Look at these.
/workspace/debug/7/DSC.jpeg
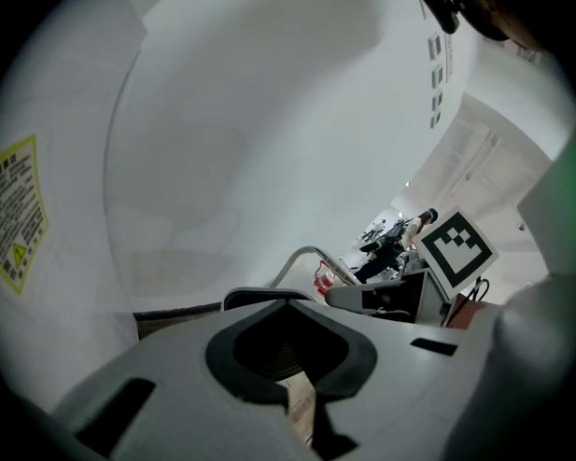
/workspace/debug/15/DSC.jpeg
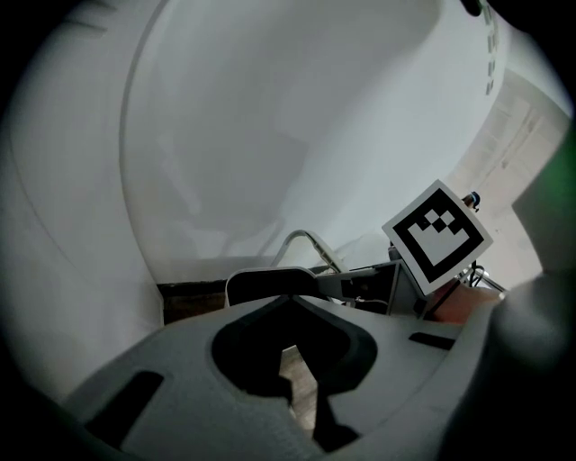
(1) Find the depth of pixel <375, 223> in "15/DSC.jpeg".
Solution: 55.1 cm
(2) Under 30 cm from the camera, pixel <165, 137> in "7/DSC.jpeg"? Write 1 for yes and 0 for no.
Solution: 1
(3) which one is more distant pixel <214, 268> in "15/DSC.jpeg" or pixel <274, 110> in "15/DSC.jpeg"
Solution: Pixel <214, 268> in "15/DSC.jpeg"
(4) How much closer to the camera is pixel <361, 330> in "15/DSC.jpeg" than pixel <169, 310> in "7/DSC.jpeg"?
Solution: 37.9 cm
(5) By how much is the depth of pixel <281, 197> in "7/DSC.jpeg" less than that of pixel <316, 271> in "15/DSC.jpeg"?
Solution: 36.7 cm
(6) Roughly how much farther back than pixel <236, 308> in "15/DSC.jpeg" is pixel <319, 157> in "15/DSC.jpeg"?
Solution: 10.8 cm
